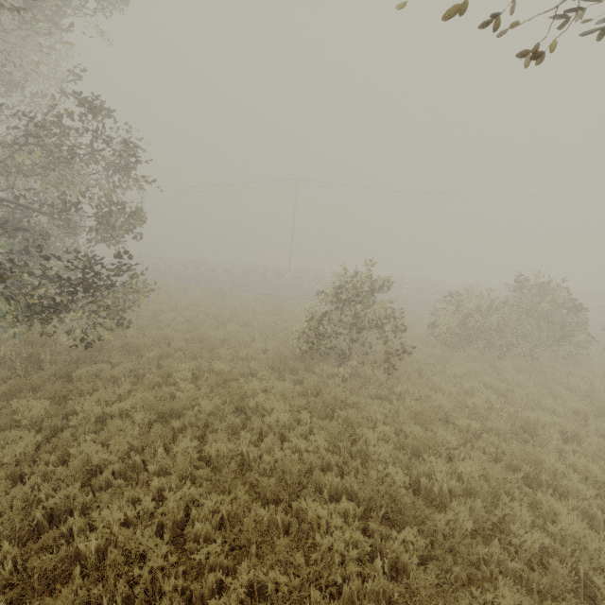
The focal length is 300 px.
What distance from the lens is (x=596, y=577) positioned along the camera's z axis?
380 cm

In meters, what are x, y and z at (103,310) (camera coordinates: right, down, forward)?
(-5.55, 0.22, 8.43)

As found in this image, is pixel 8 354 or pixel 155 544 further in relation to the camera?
pixel 8 354

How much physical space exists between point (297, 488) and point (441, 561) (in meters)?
2.34

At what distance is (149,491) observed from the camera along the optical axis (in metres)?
4.86

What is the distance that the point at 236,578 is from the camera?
12.5 feet

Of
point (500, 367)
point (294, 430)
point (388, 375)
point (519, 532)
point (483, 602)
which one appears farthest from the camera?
point (500, 367)

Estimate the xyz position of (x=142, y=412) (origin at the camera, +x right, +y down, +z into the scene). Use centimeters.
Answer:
(-348, 239, 657)

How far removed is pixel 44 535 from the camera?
3.89m

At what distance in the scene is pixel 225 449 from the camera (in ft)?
18.4

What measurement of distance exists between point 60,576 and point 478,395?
9.23m

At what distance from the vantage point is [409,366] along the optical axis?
10766 mm

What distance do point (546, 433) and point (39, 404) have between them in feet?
36.9

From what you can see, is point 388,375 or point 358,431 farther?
point 388,375

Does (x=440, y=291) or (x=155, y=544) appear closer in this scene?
(x=155, y=544)

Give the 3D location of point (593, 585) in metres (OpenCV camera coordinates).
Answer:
(3.84, 3.74, 3.99)

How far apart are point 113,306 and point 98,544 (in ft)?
22.0

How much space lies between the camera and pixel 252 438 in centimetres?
644

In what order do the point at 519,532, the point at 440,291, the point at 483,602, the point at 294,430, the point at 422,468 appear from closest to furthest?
1. the point at 483,602
2. the point at 519,532
3. the point at 422,468
4. the point at 294,430
5. the point at 440,291

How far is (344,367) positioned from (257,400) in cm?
352

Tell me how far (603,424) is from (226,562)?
9.12m

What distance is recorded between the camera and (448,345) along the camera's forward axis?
1280 centimetres

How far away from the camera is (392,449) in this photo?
6605mm
